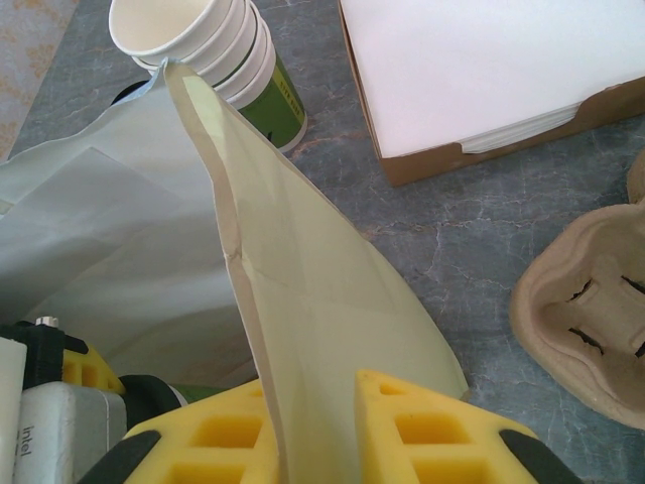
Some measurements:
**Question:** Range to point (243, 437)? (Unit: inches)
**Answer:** 2.8

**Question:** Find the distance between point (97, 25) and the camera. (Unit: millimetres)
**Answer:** 559

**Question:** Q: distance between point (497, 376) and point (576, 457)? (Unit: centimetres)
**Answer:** 6.7

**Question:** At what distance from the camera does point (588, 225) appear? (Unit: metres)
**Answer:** 0.223

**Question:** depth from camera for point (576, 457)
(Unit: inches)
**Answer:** 10.2

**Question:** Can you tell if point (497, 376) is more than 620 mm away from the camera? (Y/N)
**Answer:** N

